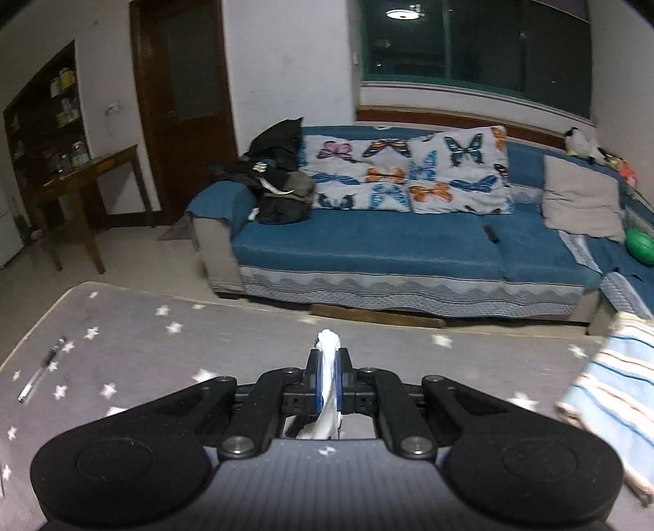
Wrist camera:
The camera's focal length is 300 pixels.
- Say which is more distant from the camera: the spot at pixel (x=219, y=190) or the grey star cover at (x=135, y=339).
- The spot at pixel (x=219, y=190) sits farther back.
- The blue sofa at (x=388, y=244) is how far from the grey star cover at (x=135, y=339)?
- It's about 0.96 m.
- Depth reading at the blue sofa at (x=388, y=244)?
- 1.15 m.
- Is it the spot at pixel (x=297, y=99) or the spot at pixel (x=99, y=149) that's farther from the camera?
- The spot at pixel (x=99, y=149), it's more distant.
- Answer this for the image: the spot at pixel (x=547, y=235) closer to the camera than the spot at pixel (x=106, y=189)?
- yes
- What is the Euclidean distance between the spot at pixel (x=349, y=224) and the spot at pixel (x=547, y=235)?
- ~0.99 m
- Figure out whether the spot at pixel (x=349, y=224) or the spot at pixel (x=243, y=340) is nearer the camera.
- I'd say the spot at pixel (x=243, y=340).
